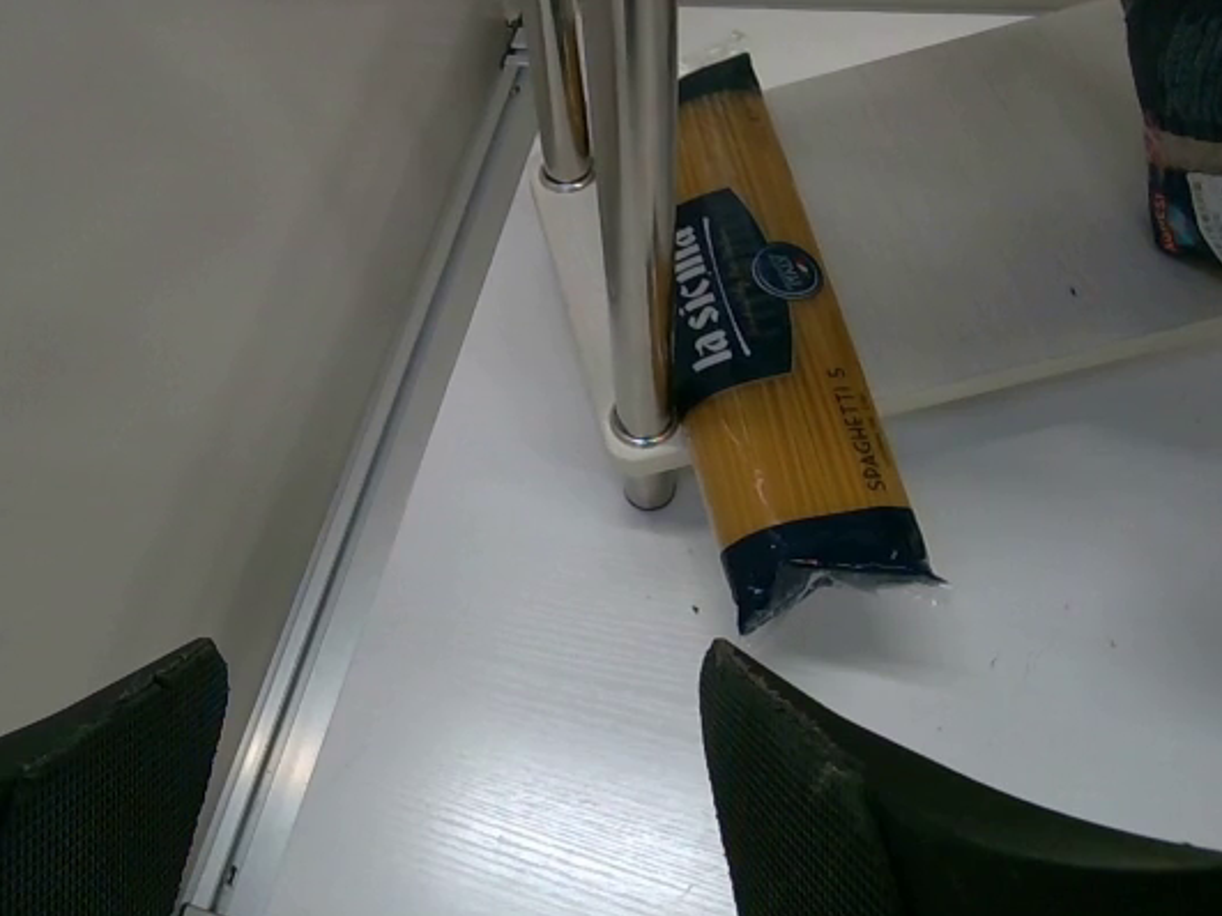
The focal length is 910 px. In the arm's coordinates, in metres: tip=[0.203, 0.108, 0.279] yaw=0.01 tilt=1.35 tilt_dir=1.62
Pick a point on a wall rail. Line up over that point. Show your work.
Wall rail: at (378, 498)
Going straight down, the gripper lands at: (584, 867)
Offset right in the image ≈ -0.108 m
Offset up in the image ≈ 0.198 m
Image right, in the arm's axes = (cos(yaw), sin(yaw)) = (cos(0.01), sin(0.01)) = (1.000, 0.010)
Image up, in the arm's axes = (-sin(yaw), cos(yaw)) = (-0.010, 1.000)
Move = offset right * image right + offset up * image up = -0.108 * (1.000, 0.010) + 0.198 * (-0.010, 1.000) = (-0.110, 0.197) m
Target = tip + move = (0.203, 0.108) + (-0.110, 0.197) = (0.093, 0.305) m
Distance to move = sqrt((-0.110)^2 + 0.197^2) = 0.226 m
Lined up before the move (within 0.02 m)? 0.226 >= 0.02, so no
